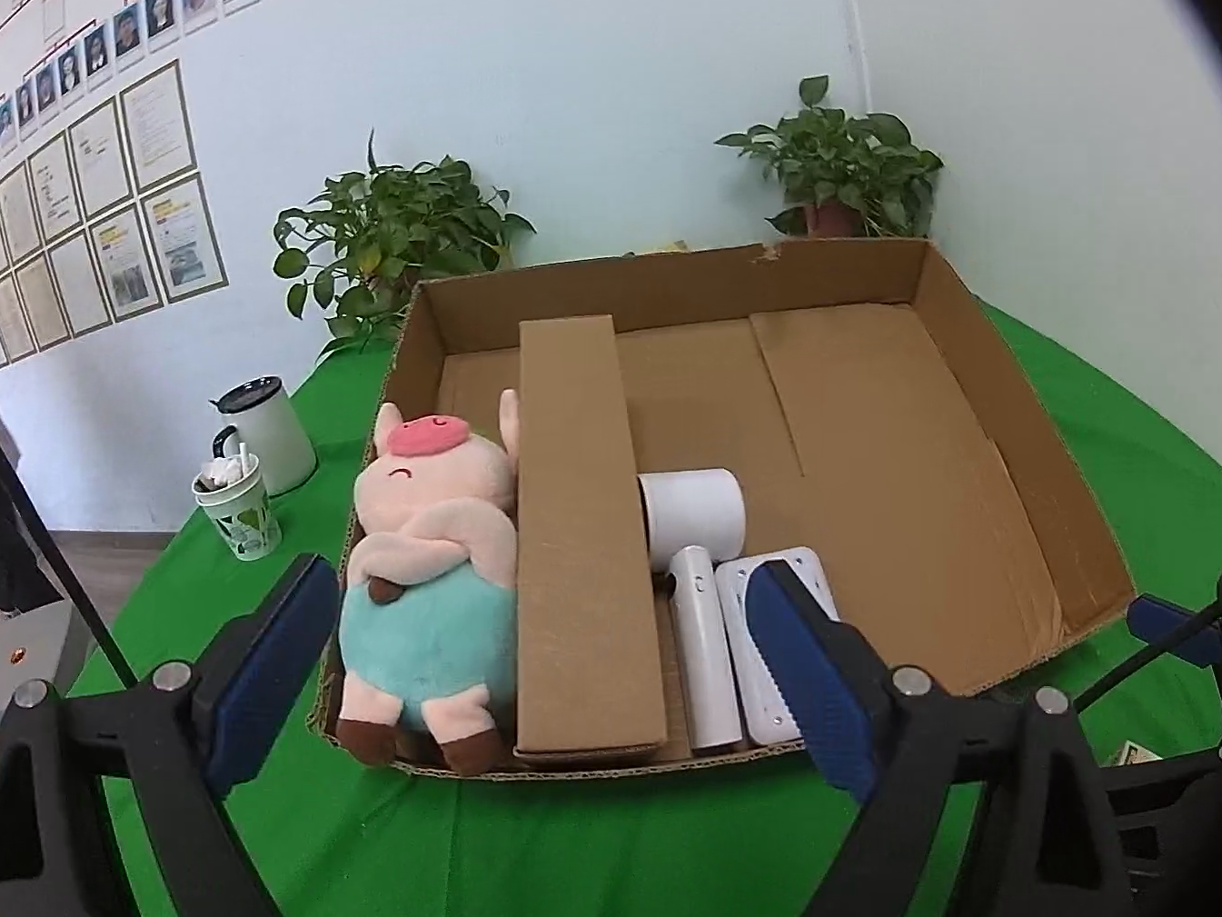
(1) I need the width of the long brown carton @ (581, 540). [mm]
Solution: 56mm
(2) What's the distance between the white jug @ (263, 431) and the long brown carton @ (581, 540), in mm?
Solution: 388mm
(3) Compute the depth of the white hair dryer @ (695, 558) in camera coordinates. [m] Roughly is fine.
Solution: 0.26m
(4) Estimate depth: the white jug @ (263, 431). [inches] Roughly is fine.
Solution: 20in
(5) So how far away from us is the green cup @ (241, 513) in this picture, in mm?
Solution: 408mm
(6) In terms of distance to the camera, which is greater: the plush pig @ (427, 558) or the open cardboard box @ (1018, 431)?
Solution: The open cardboard box
